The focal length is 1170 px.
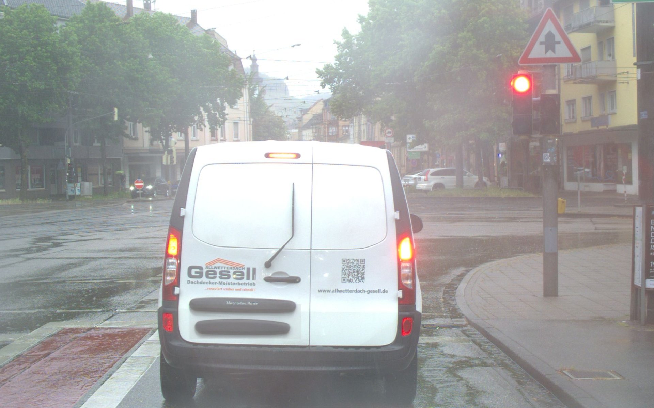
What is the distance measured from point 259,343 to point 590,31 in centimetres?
644

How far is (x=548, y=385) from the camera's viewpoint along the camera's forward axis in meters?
8.85

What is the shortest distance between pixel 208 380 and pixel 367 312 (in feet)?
3.62

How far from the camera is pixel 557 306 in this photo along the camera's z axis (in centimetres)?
1498

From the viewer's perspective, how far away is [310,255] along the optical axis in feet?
24.3

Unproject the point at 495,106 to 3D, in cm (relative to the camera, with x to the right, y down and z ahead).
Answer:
(945, -514, 6464)

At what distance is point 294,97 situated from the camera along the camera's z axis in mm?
7401

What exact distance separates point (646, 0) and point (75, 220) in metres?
7.00

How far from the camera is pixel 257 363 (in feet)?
24.1

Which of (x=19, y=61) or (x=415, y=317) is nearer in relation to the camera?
(x=415, y=317)

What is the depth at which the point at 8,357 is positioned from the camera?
10.1 metres

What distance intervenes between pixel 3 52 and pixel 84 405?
235 ft

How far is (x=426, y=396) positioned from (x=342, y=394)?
545mm

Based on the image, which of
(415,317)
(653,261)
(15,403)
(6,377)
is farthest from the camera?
(653,261)

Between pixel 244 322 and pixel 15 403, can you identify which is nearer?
pixel 244 322

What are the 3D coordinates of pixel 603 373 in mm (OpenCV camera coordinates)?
(2167, 1343, 9087)

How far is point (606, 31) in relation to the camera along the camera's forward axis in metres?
12.3

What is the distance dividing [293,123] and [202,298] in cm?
125

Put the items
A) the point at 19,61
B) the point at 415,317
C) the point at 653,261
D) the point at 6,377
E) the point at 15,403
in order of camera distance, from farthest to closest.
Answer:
1. the point at 19,61
2. the point at 653,261
3. the point at 6,377
4. the point at 15,403
5. the point at 415,317

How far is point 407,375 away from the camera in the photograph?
7369 millimetres

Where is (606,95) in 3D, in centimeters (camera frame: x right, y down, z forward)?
(297, -110, 1231)

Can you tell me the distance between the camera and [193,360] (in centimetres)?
738

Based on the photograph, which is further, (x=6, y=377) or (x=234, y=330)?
(x=6, y=377)
